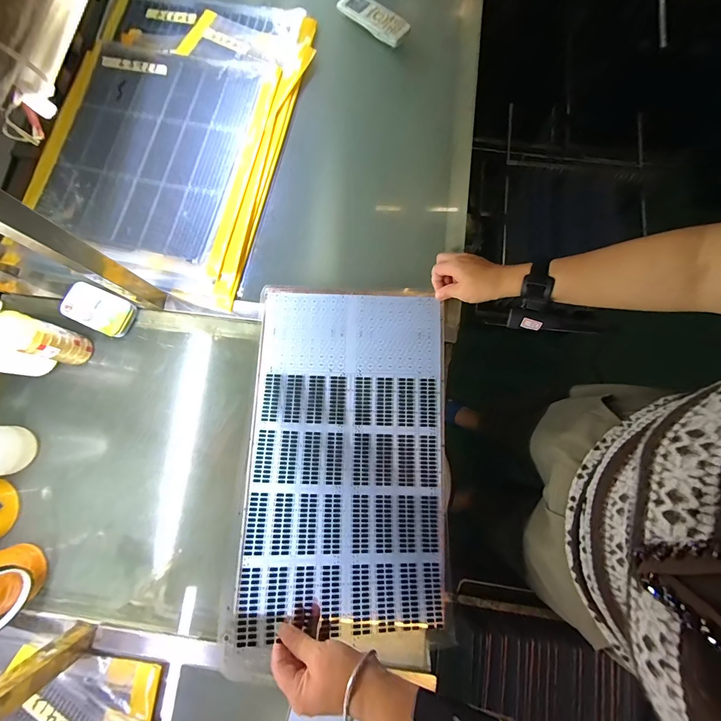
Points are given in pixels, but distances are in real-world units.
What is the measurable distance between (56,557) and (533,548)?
28.45 inches

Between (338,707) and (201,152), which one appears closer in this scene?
(338,707)

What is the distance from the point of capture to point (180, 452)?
1.720 ft

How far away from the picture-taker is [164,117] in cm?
62.4

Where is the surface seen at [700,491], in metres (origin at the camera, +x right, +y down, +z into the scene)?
(0.194, 0.075, 0.193)

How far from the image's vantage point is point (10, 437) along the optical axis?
495mm

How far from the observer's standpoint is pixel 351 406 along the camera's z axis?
525 millimetres

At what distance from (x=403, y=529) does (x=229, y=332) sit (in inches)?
16.04

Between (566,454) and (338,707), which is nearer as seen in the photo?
(338,707)

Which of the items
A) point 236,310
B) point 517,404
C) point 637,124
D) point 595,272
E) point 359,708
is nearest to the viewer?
point 359,708

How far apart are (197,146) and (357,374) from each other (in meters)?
0.506

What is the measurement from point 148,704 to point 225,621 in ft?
0.753

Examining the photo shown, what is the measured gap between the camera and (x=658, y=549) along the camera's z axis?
0.663 ft

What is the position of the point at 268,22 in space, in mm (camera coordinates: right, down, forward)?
(-175, -646, 646)

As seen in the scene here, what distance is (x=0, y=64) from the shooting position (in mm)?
306

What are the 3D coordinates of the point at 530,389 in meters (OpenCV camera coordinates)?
(0.471, 0.081, 0.936)

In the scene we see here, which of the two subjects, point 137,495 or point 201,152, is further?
point 201,152

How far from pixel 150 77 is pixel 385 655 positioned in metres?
1.040

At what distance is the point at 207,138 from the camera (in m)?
0.612

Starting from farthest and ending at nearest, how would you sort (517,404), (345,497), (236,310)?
(517,404) > (236,310) > (345,497)

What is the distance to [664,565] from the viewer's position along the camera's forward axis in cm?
19.5

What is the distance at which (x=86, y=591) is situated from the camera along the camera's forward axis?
0.489 meters

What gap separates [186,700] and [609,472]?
59.4 cm
